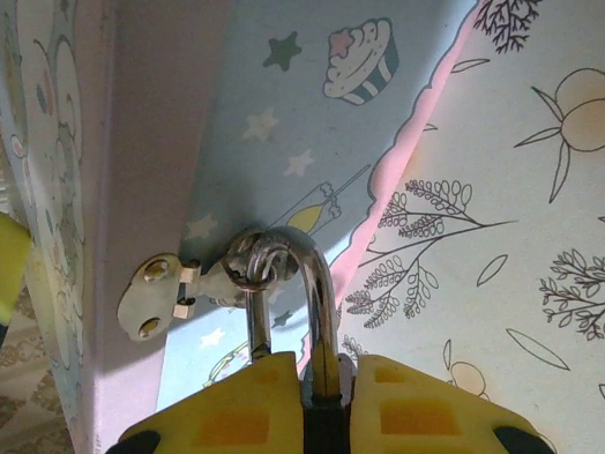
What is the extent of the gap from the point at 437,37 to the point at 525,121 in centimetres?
2.5

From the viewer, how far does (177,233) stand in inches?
3.41

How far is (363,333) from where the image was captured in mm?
140

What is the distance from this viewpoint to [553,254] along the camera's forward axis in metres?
0.089

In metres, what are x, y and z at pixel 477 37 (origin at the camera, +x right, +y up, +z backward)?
(0.037, 0.040, -0.093)

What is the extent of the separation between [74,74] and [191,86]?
2.0 centimetres

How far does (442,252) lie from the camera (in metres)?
0.110

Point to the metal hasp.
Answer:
(173, 292)

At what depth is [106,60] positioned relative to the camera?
0.058 meters

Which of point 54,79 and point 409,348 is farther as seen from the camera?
point 409,348

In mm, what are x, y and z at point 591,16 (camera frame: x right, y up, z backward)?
(51, 37, -75)

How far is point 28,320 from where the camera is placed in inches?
28.40

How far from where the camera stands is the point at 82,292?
9.6 centimetres

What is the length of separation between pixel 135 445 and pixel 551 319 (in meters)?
0.080

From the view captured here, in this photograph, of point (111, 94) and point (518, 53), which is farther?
point (518, 53)

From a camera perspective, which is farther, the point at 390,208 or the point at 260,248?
the point at 390,208

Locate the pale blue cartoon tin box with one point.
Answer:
(284,59)

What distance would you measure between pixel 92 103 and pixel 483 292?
88mm

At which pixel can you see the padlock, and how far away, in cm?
(320, 313), 8.9 cm

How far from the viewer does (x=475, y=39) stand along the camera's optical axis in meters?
0.093
